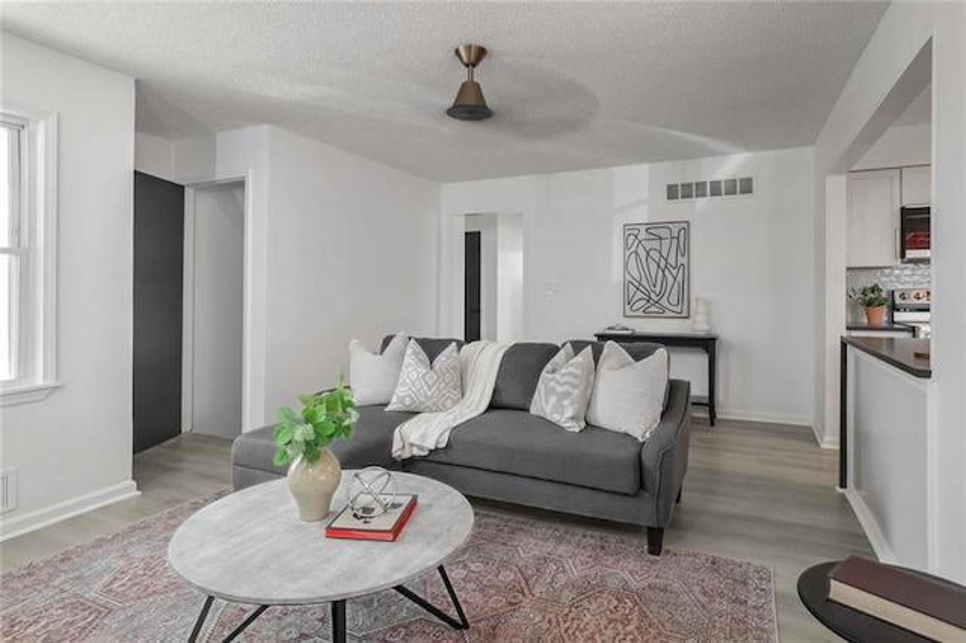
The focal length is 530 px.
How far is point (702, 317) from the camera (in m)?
5.141
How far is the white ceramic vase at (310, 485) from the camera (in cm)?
169.3
